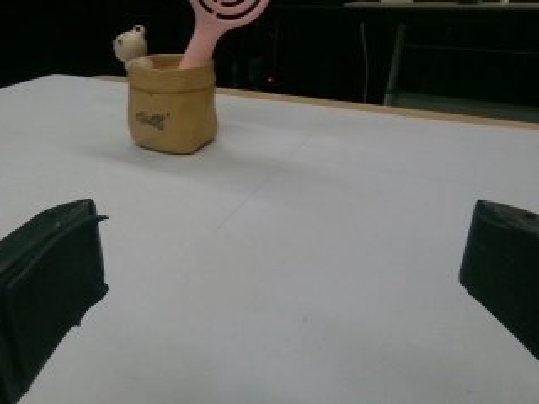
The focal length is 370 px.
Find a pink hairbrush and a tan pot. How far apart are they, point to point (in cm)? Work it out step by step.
Pink hairbrush: at (213, 27), depth ≈ 30.7 cm
Tan pot: at (172, 122), depth ≈ 31.6 cm
Difference across the image ≈ 8.6 cm
Depth difference = 31.6 − 30.7 = 0.9 cm
Straight-line distance = √(difference across the image² + depth difference²) = √(8.6² + 0.9²) = 8.6 cm
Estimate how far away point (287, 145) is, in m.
0.347
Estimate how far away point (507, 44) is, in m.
1.365
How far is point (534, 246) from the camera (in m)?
0.070
